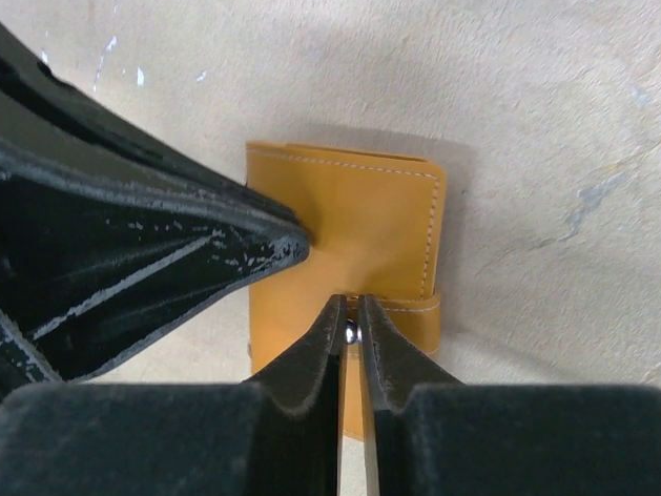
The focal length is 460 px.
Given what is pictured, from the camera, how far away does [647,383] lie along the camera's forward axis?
0.129 metres

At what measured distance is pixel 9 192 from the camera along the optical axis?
9.6 centimetres

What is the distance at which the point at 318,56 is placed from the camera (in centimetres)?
15.9

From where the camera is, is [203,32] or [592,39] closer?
[592,39]

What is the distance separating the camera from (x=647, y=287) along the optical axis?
0.123 metres

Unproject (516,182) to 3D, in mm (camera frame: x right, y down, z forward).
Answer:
(56, -20, 135)

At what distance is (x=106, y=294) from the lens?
118 millimetres

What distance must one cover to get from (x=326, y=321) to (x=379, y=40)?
0.300 ft

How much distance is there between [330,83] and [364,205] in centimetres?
4.5

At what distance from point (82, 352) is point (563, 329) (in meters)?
0.140

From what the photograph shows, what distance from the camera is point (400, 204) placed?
14.5 cm

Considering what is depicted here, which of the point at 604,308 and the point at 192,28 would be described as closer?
the point at 604,308

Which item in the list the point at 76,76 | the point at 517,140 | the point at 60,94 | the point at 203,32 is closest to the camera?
the point at 60,94

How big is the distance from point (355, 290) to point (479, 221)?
48 mm

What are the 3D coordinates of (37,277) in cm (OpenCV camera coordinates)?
(-7.0, 0.7, 11.2)

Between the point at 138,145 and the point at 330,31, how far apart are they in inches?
2.98

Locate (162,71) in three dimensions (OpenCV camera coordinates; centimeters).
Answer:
(-7.1, -7.5, 19.9)

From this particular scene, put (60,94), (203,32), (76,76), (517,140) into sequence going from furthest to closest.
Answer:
1. (76,76)
2. (203,32)
3. (517,140)
4. (60,94)

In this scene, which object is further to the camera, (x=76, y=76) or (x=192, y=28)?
(x=76, y=76)

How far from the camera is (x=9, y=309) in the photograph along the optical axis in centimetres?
10.3

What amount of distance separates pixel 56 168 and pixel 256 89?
10.0 centimetres

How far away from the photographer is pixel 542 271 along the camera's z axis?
0.451 feet

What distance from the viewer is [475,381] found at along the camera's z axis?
0.159 metres
